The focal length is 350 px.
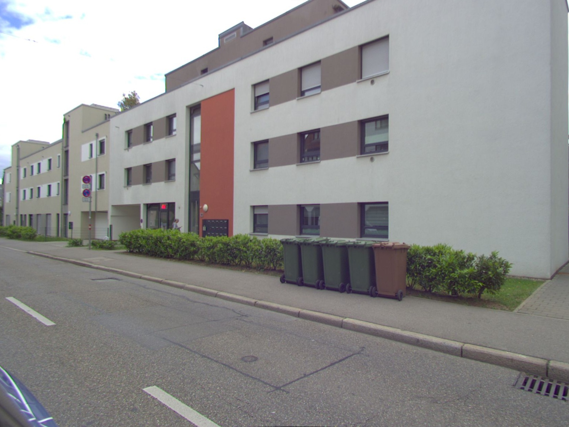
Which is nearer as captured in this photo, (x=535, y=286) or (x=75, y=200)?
(x=535, y=286)

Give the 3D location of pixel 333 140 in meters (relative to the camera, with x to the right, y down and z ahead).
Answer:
(1.93, -2.81, 13.99)

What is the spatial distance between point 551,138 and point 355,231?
21.4 ft

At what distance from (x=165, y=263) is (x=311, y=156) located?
282 inches

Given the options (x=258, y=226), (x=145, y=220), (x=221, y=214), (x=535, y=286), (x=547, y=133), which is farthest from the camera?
(x=145, y=220)

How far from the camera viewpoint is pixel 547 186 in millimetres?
9143

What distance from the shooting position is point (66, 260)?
1494cm

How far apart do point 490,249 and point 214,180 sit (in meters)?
13.8

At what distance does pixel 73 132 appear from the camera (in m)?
35.8

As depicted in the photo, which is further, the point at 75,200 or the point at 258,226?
the point at 75,200

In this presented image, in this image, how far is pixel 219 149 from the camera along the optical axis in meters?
19.2

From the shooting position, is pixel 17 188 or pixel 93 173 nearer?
pixel 93 173

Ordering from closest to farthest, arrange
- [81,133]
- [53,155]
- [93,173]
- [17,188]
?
[93,173]
[81,133]
[53,155]
[17,188]

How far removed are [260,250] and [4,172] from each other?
65.1 metres

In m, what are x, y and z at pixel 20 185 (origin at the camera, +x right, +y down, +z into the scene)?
(-36.06, -3.78, 50.02)

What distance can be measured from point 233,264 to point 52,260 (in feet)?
30.9

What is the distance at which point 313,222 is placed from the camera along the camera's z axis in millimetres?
16402

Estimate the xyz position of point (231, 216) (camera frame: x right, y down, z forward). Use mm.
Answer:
(-2713, 128, 18412)

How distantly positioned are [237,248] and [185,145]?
12639 mm

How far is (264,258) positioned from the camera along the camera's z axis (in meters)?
10.2

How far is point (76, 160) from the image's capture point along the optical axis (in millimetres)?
35041

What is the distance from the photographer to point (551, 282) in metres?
8.99

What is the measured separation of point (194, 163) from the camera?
69.8ft
